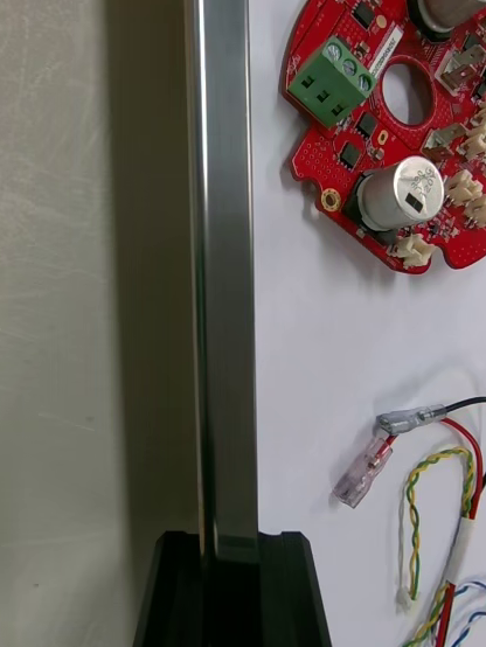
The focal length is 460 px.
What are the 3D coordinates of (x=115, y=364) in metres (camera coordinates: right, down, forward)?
(-0.029, 0.009, 0.103)

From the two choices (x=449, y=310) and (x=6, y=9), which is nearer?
(x=6, y=9)

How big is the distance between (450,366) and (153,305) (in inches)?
4.36

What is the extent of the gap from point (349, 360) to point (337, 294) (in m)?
0.02

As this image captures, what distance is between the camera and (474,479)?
0.17 metres

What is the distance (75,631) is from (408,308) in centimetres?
12.8

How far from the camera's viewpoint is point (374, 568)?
15.2cm

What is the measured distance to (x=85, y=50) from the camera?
3.71 inches

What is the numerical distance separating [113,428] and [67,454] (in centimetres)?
1.1

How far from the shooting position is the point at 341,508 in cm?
14.2

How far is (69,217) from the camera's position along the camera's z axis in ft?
0.31

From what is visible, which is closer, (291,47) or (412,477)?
(291,47)

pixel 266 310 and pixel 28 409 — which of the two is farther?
pixel 266 310

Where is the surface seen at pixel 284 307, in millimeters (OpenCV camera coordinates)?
(11, -4, 126)

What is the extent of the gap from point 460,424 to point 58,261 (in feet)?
0.48

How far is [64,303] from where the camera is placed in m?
0.10

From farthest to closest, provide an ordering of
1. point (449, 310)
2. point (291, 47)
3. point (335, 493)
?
point (449, 310), point (335, 493), point (291, 47)

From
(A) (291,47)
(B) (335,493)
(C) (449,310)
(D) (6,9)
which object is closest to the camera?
(D) (6,9)

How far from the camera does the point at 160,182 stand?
105mm

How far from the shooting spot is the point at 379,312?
144 millimetres

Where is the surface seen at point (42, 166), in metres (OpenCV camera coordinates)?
(-0.040, -0.032, 0.092)

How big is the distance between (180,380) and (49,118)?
6.4 cm

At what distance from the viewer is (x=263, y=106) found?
0.386ft
